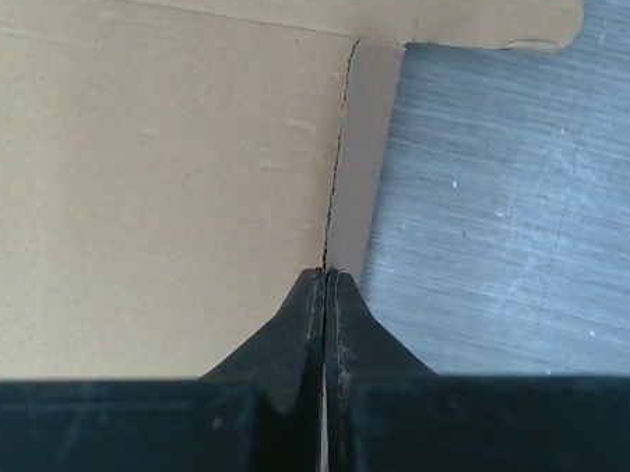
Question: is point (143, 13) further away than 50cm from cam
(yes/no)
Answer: No

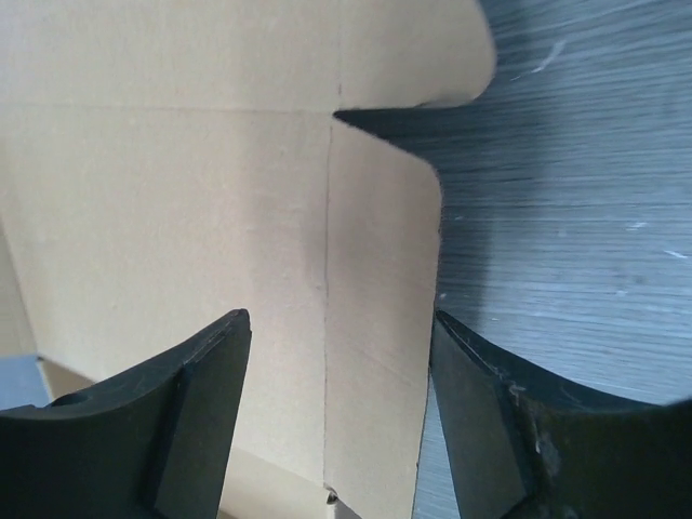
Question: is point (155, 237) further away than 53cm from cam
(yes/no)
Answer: No

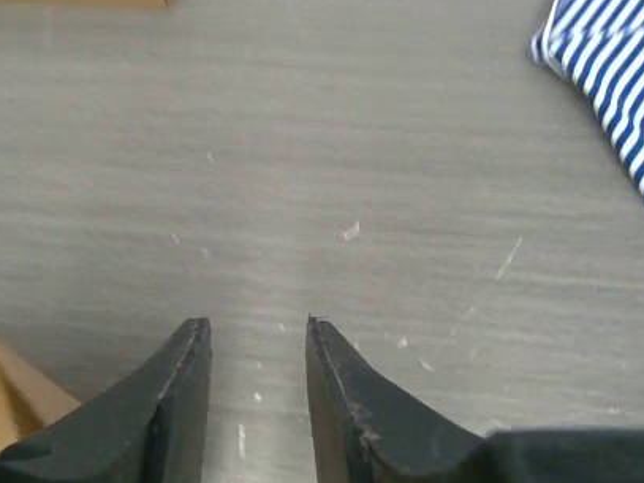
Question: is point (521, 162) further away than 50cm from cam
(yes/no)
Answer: No

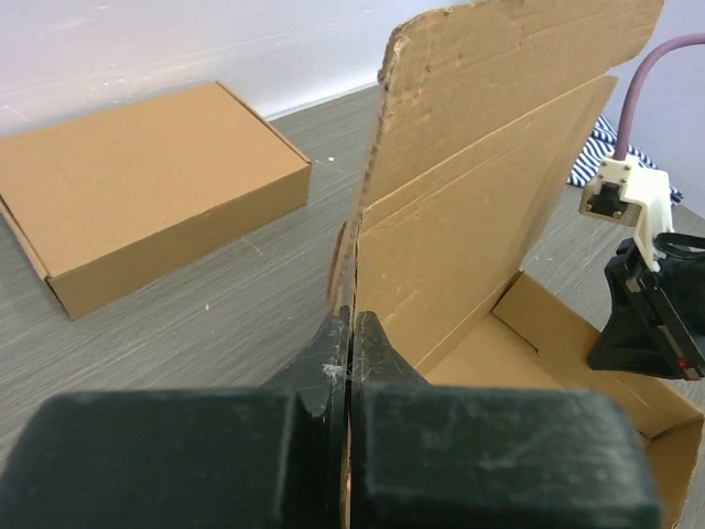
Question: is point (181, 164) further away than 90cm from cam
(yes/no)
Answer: No

